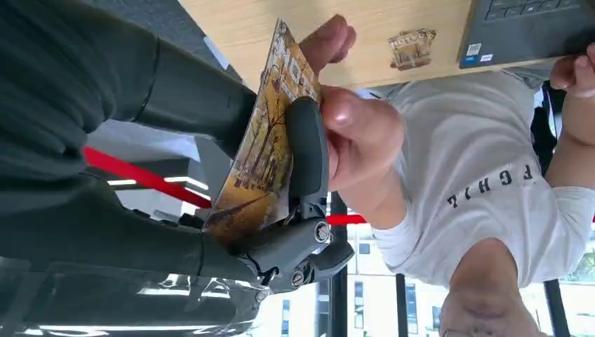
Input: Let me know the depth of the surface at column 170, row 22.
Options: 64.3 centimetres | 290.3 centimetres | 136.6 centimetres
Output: 136.6 centimetres
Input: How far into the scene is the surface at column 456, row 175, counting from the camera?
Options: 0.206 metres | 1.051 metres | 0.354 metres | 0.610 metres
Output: 0.610 metres
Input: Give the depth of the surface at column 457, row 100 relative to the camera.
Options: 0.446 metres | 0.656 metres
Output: 0.656 metres
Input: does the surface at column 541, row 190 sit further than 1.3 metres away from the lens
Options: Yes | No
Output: No
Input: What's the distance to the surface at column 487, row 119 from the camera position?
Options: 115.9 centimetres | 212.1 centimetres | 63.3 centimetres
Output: 63.3 centimetres
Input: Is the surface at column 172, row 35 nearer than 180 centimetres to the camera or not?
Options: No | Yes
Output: Yes
